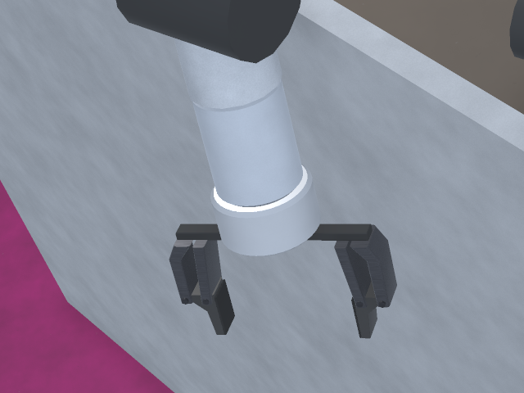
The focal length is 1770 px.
more distant: pixel [237, 2] or pixel [369, 214]: pixel [369, 214]
pixel [271, 94] or pixel [237, 318] farther away: pixel [237, 318]
depth to pixel [512, 271] (cm): 111.5
